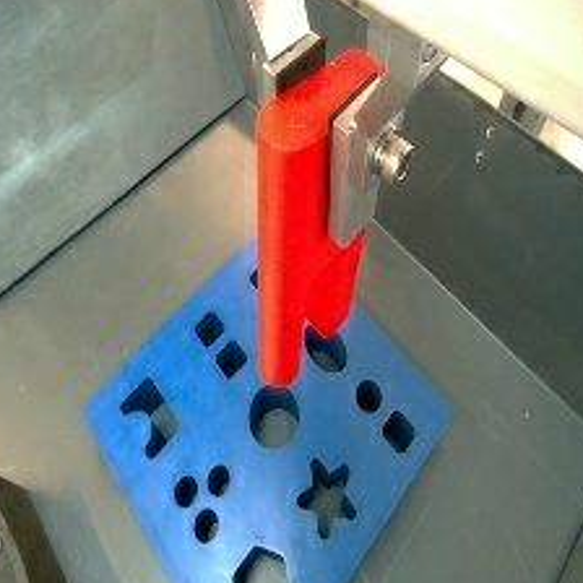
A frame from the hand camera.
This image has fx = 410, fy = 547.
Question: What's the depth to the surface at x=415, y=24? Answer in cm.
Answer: roughly 7.5 cm

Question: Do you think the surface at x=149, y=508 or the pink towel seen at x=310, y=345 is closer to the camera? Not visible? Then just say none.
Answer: none

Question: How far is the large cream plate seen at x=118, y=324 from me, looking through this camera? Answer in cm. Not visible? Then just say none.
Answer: none

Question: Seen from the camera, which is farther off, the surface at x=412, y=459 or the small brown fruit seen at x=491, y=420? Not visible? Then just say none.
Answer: none

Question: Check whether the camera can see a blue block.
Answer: yes

